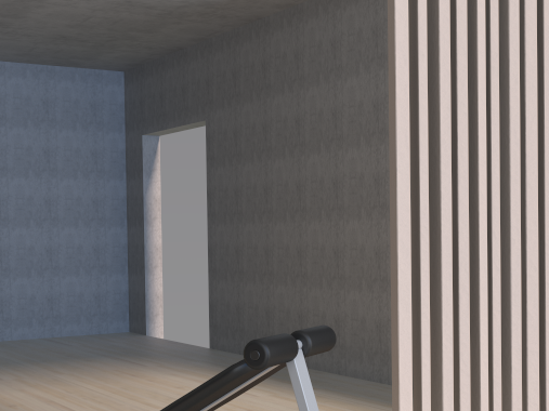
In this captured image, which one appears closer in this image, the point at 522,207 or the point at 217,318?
the point at 522,207

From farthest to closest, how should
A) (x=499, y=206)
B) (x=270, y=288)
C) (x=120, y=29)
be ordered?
1. (x=120, y=29)
2. (x=270, y=288)
3. (x=499, y=206)

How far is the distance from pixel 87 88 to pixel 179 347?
3.06m

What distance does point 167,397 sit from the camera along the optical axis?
6.07m

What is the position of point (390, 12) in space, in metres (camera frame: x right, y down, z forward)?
(0.14, -0.23, 1.15)

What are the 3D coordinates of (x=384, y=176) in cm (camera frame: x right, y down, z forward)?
(74, -19, 643)

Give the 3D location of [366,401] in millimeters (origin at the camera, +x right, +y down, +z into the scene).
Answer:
(559, 1194, 5757)

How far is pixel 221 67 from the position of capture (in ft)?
27.8

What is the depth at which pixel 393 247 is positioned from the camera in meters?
1.14

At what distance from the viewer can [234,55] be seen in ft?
27.1

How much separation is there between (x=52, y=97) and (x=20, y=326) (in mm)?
2332

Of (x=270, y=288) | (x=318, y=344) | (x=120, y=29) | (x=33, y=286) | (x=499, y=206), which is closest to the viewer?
(x=499, y=206)

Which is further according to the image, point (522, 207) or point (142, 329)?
point (142, 329)

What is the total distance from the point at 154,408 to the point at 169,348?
300 cm

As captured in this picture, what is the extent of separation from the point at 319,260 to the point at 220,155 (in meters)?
1.80

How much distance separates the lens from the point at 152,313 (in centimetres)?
994

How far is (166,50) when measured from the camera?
30.1 ft

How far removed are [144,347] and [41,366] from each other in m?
1.30

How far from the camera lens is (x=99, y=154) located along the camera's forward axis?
10.2 m

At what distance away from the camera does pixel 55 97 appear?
998 centimetres

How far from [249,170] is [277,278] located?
98 centimetres

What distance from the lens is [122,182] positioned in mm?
10312

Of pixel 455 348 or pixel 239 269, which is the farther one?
pixel 239 269
